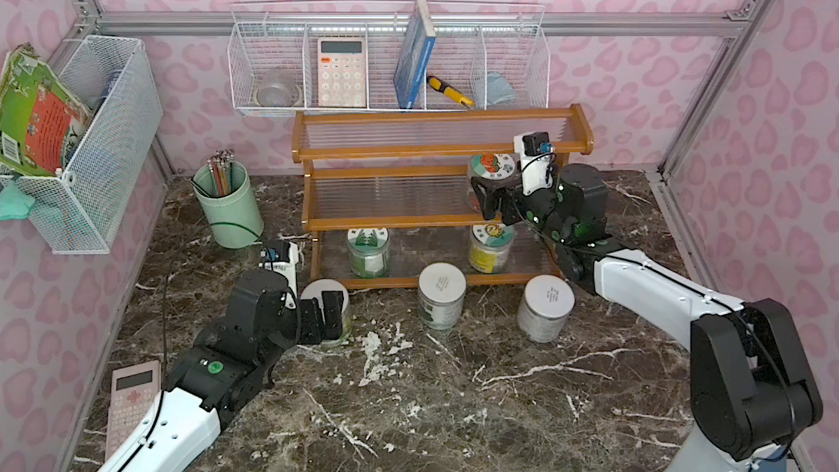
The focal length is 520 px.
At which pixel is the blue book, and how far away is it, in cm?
(412, 63), 90.5 cm
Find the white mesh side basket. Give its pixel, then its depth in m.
(77, 209), 0.740 m
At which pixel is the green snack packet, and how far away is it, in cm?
(37, 117), 75.2 cm
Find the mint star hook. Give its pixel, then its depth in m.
(12, 204), 0.637 m
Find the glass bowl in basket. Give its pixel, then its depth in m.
(271, 94), 0.980 m
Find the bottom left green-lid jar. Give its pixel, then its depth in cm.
(368, 247), 97.3 cm
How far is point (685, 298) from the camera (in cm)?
55.0
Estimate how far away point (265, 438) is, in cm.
85.1
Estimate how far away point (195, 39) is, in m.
1.01
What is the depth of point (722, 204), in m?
1.09
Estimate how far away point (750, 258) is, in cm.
100.9
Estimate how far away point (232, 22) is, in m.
0.93
